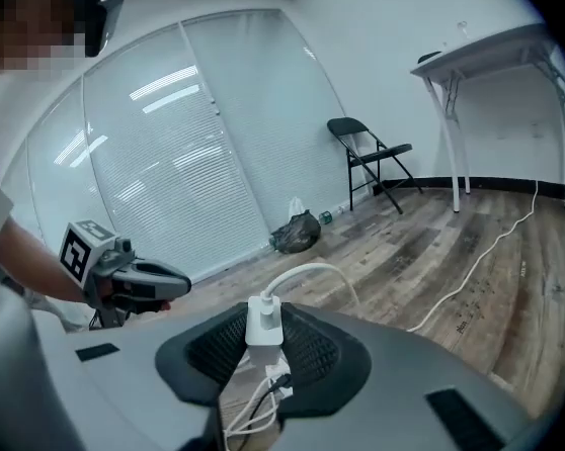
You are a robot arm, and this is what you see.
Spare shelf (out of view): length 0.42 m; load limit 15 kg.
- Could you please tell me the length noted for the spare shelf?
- The spare shelf's noted length is 0.42 m.
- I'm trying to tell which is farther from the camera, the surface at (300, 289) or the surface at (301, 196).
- the surface at (301, 196)
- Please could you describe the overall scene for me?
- The photo shows a room with wood-look flooring, white walls and large glass panels with blinds behind them. A white plug with a cable is between the dark gripper pads in the foreground, and another gripper device with a black-and-white marker is on the left. A chair, a white table and a bag can be seen further back.
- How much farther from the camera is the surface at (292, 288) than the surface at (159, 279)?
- 19.9 inches
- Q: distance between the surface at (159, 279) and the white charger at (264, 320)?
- 6.4 inches
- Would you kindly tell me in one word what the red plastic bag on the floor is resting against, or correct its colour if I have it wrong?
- Black
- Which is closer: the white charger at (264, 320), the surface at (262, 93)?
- the white charger at (264, 320)
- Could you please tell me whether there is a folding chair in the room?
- Yes, a folding chair stands near the wall.
